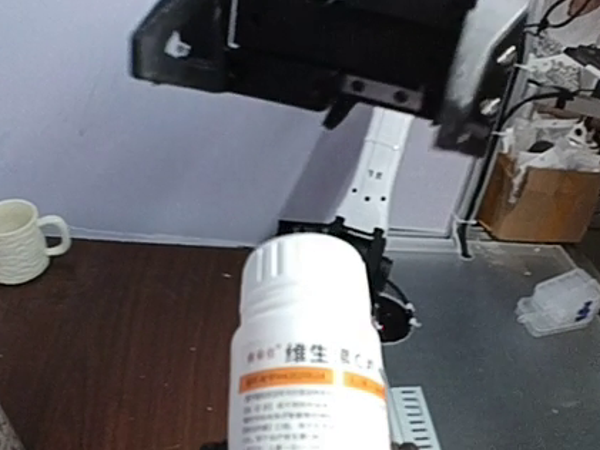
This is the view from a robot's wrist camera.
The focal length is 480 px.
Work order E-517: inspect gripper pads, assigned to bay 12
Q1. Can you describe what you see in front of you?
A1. A white bottle with an orange-striped label printed in Chinese characters is up close, with dark mechanical parts hanging overhead. A white cup with a handle sits on the left, and a white arm-like piece of equipment stands behind the bottle against a pale wall. On the right there is a cardboard box full of odds and ends and a clear plastic container on a grey surface.

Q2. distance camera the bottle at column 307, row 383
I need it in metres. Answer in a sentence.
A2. The depth of the bottle at column 307, row 383 is 0.082 m.

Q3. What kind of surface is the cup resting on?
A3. The cup is resting on a dark brown surface that looks like wood.

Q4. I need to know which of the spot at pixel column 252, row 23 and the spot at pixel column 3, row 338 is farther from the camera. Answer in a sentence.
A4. Between the spot at pixel column 3, row 338 and the spot at pixel column 252, row 23, the one that lies farther from the camera is the spot at pixel column 3, row 338.

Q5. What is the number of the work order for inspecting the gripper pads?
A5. The work order number is E-517.

